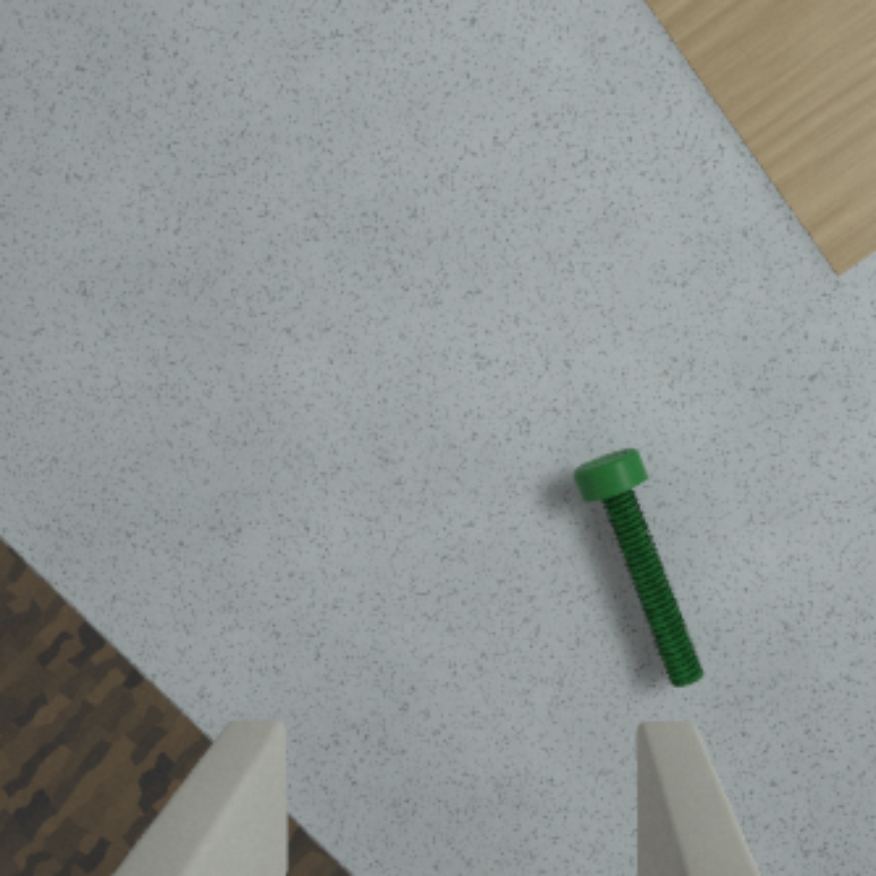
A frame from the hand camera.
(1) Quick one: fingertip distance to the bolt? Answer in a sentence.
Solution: The bolt is located 184 millimetres from the end effector's fingertips.
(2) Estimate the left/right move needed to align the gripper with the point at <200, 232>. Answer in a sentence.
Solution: The side-to-side move that centers the gripper on the point at <200, 232> is 102 millimetres to the left.
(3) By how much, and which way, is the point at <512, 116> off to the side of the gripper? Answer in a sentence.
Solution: Compared with the fingertips, the point at <512, 116> sits off to the side by 5 millimetres to the right.
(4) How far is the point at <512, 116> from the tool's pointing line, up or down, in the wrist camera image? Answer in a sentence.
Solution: In the end effector's frame, the point at <512, 116>'s up/down displacement from the approach line is 140 millimetres up.
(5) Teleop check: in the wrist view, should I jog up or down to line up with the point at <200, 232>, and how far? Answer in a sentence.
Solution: The TCP, moving up or down in the tool frame to center on the point at <200, 232>, needs to go 102 millimetres up.
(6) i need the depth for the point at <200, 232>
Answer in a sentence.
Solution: The camera is separated from the point at <200, 232> by 345 millimetres.
